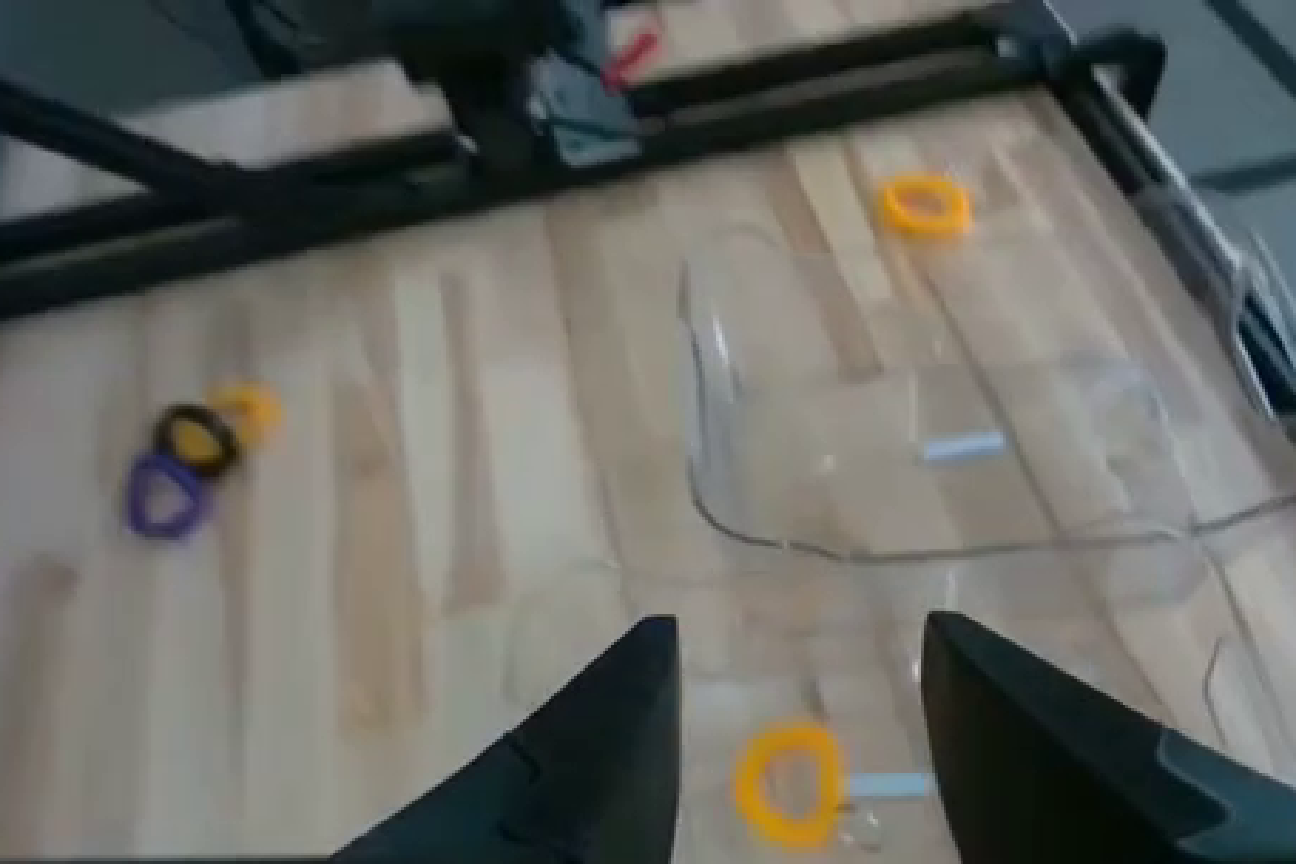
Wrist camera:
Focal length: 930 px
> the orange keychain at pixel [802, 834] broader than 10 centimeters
no
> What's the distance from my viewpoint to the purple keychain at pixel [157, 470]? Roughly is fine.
51 centimeters
